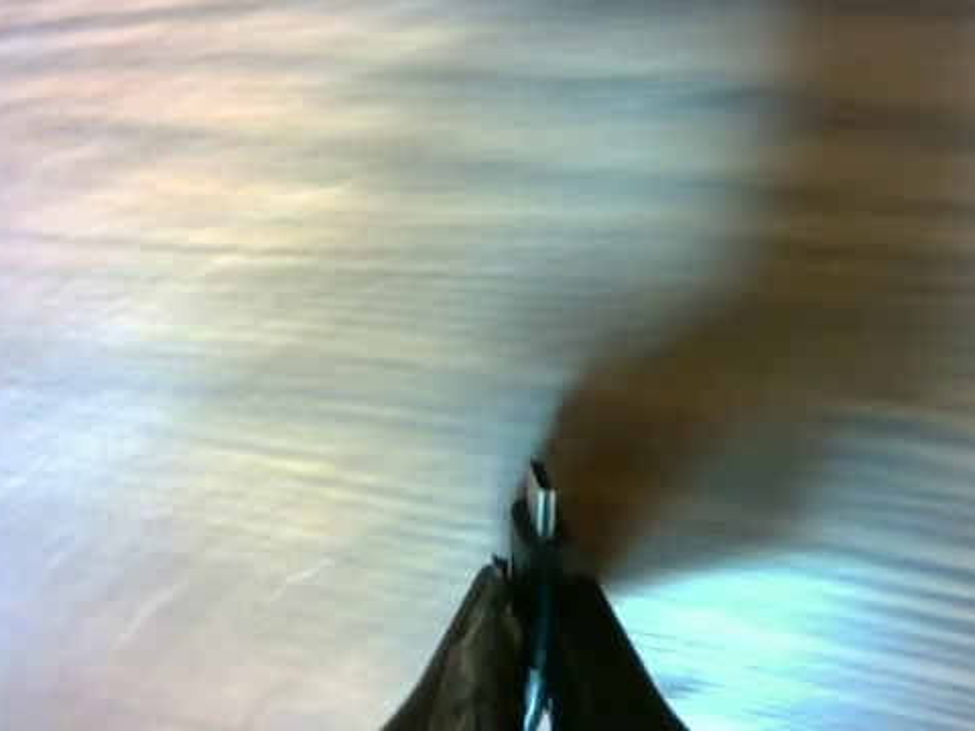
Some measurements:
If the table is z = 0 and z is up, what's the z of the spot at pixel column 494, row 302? Its height is 0.0 inches.
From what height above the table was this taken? It's 2.9 inches up.
